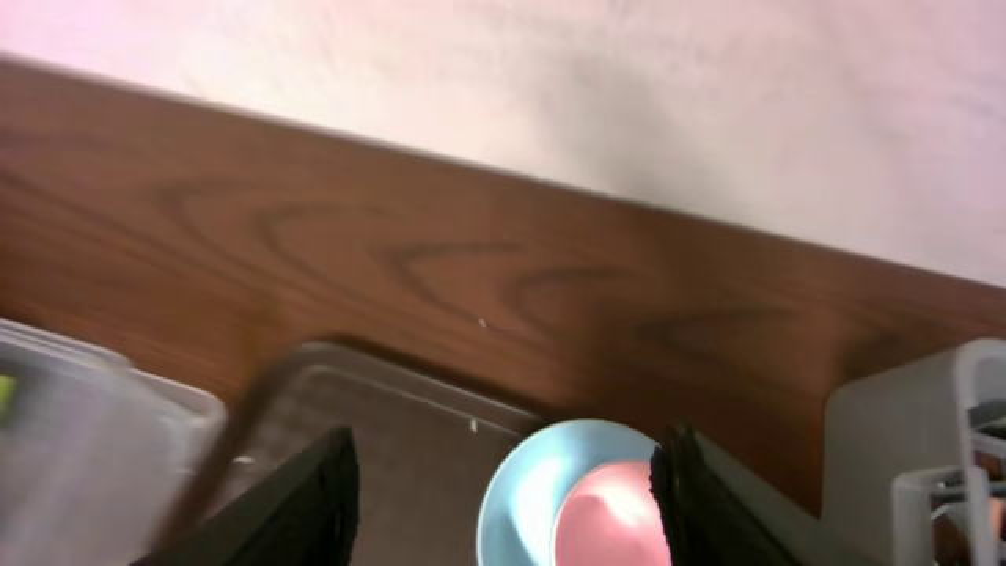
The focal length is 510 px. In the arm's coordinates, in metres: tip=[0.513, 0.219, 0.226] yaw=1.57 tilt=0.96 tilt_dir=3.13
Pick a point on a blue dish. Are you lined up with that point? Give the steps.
Blue dish: at (577, 445)
Going straight down, the gripper lands at: (496, 538)
Gap right in the picture: about 0.045 m
Gap up in the picture: about 0.047 m
Picture right, in the arm's axes = (cos(yaw), sin(yaw)) = (cos(1.57), sin(1.57)) = (0.001, 1.000)
Picture up, in the arm's axes = (-sin(yaw), cos(yaw)) = (-1.000, 0.001)
Move = gap right * picture right + gap up * picture up = 0.045 * (0.001, 1.000) + 0.047 * (-1.000, 0.001) = (-0.047, 0.045) m
Target = tip + move = (0.513, 0.219) + (-0.047, 0.045) = (0.466, 0.264) m
Distance to move = sqrt((-0.047)^2 + 0.045^2) = 0.065 m
Lined up (within 0.02 m)? 0.065 >= 0.02, so no
